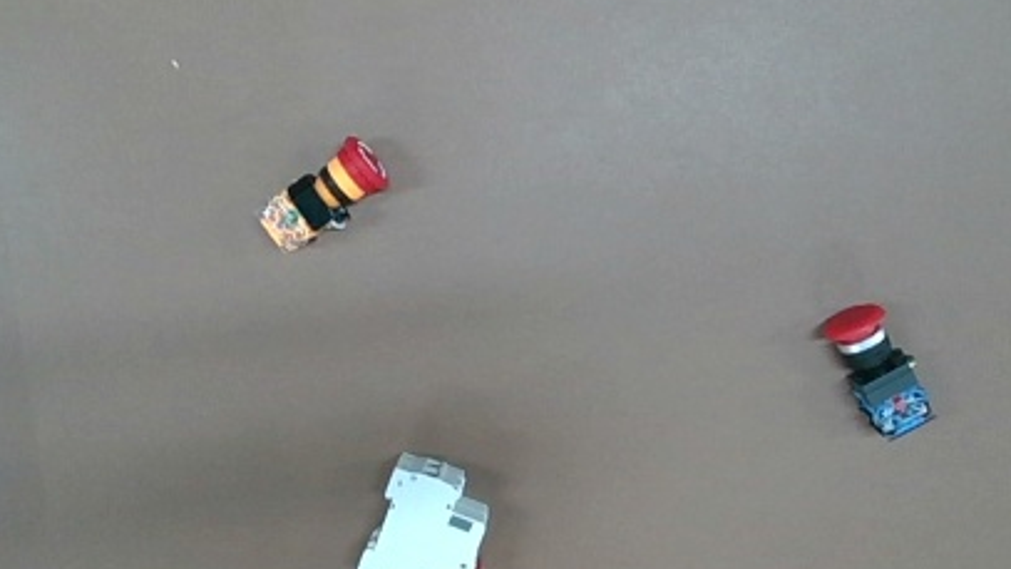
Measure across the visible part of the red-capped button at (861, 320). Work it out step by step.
Physical size ≈ 3.6 cm
Endpoints: (828, 338), (883, 310)
Size in pixels = √((883 - 828)² + (338 - 310)²) = 62 px
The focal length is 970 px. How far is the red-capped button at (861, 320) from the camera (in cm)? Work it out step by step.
Depth = focal length · physical size / size in pixels = 970 · 3.6 / 62 = 56.3 cm
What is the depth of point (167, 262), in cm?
61.5
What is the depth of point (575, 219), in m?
0.600
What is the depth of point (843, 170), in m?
0.588
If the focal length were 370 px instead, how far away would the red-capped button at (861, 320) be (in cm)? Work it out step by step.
Depth = focal length · physical size / size in pixels = 370 · 3.6 / 62 = 21.5 cm
